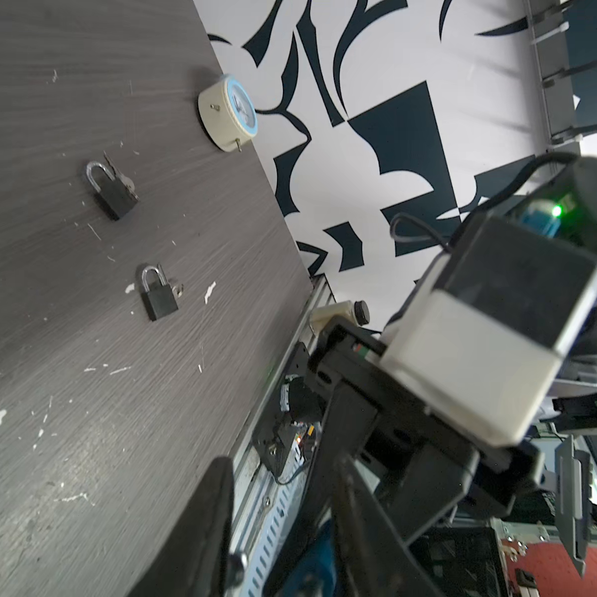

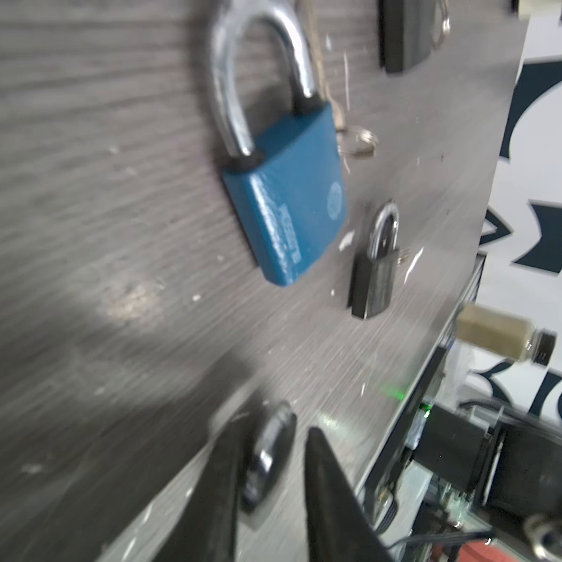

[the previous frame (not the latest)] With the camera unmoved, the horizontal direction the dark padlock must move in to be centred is right.
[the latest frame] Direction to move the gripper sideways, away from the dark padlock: left.
